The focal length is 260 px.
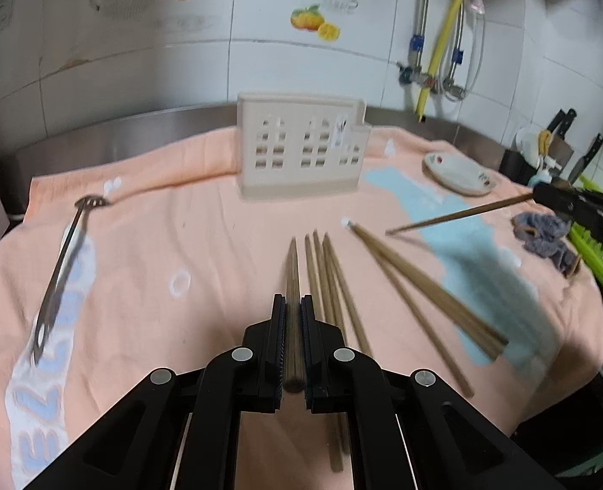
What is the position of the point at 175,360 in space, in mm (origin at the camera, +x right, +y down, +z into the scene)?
(-95, 89, 169)

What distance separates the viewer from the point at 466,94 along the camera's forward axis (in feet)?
1.83

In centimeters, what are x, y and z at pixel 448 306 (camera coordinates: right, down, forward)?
(15.4, 6.5, 24.1)

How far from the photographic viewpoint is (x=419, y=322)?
0.23 m

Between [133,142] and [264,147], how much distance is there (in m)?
0.21

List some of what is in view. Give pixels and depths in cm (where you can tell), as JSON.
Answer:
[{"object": "beige slotted utensil holder", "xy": [301, 148], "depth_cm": 32.8}, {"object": "long metal utensil", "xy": [51, 297]}, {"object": "green rack", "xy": [593, 251]}, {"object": "peach towel", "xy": [188, 251], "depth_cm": 26.1}, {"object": "block", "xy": [555, 143]}]

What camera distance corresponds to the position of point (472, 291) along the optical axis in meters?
0.26

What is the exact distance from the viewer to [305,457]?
0.13m

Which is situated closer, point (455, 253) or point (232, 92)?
point (455, 253)

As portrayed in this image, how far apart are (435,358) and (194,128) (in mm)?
431

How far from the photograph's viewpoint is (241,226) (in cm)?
30.6

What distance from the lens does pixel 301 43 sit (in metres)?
0.35

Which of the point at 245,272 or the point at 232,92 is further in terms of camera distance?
the point at 232,92

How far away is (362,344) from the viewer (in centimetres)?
20.4

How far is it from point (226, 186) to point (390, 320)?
0.947 ft

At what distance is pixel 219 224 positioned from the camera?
0.30 metres

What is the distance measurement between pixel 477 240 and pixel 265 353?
39.3 cm

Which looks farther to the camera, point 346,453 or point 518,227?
point 518,227
